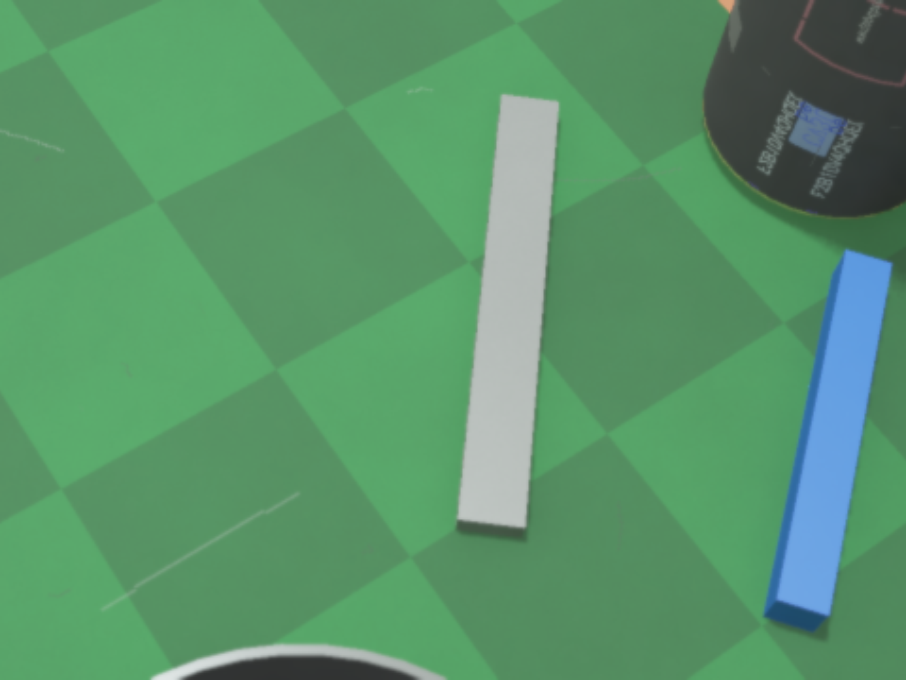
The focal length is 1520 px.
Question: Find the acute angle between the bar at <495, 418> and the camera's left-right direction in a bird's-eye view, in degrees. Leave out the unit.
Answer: 84

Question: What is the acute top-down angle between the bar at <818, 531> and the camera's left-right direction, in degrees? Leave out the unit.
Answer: 73

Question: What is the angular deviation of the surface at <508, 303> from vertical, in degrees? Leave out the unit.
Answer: 90

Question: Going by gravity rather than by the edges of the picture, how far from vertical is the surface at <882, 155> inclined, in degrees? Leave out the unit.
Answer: 0

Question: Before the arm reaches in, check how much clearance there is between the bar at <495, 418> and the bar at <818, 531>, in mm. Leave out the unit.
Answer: 46

